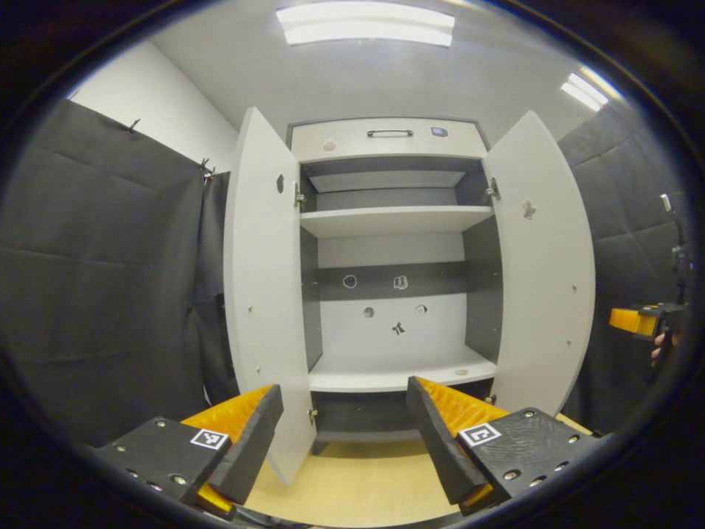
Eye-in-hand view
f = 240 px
Tell me the distance between the camera and the surface at (489, 319).
53.9 cm
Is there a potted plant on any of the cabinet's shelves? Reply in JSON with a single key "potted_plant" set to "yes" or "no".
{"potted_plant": "no"}
Can you tell me whether the shoe cabinet at pixel (390, 139) or the surface at (424, 258) is closer to the camera?
the shoe cabinet at pixel (390, 139)
Which is further off, the surface at (448, 153) or the surface at (501, 122)?
the surface at (501, 122)
From where this photo was taken, how far away is the surface at (391, 103)?
161.1 cm
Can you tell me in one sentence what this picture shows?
A wide-angle view from between two black and orange gripper fingers shows an open white and grey cabinet with mostly empty shelves, flanked by dark fabric drapes.
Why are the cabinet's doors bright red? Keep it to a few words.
They're white, not red.
